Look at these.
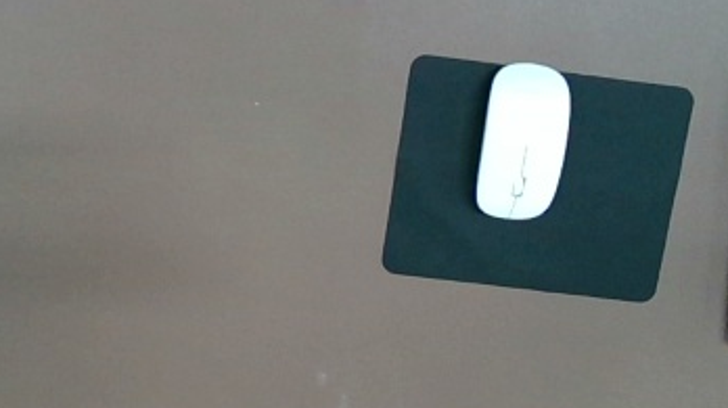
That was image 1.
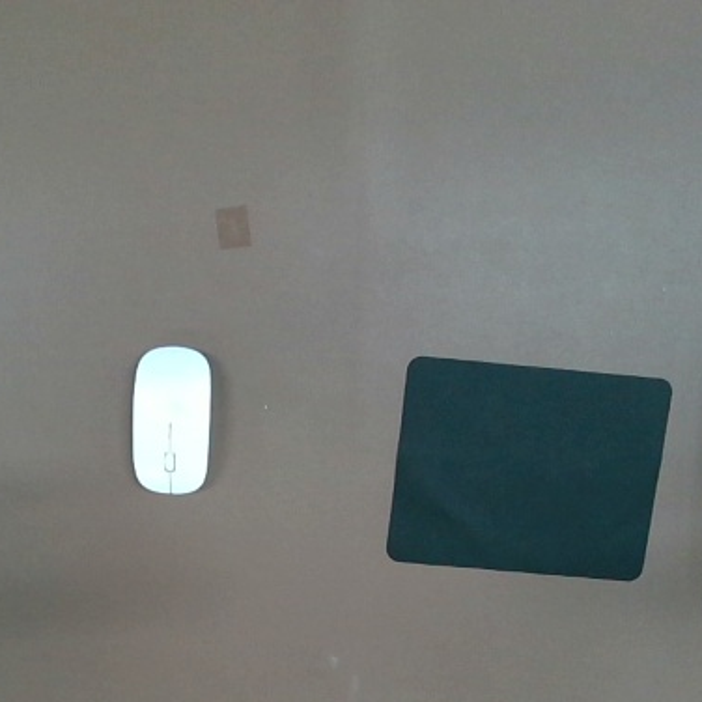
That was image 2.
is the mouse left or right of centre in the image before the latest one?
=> Right
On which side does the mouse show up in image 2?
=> Left
